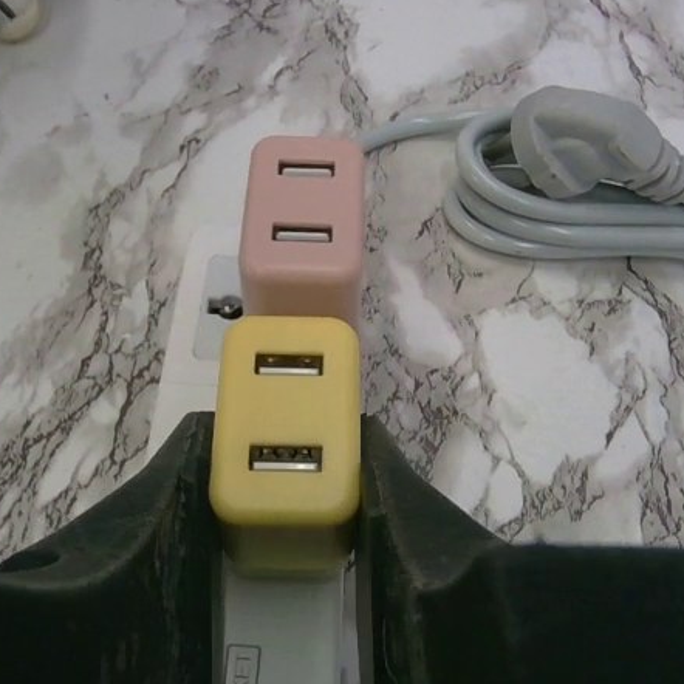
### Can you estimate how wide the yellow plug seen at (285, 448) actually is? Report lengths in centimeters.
2.5

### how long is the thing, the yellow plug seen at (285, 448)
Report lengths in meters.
0.047

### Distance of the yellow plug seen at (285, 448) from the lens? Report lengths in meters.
0.115

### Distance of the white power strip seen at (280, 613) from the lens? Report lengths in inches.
5.5

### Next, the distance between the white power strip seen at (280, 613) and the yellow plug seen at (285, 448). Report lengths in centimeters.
4.6

